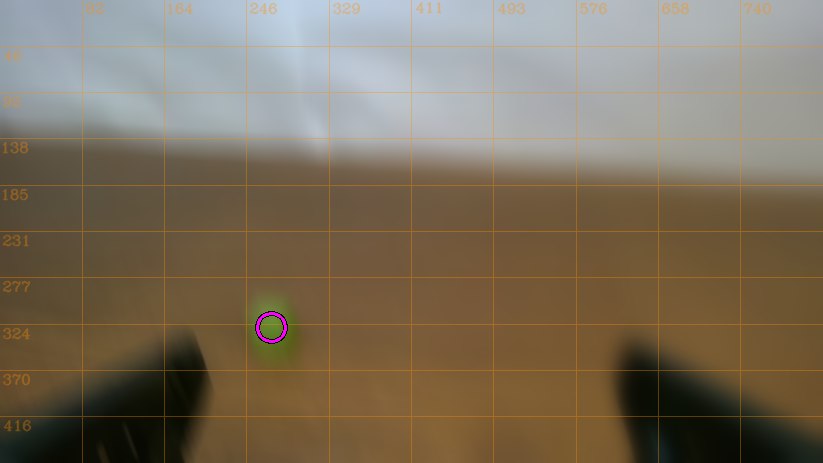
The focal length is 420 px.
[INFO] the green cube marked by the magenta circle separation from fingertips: 235 mm
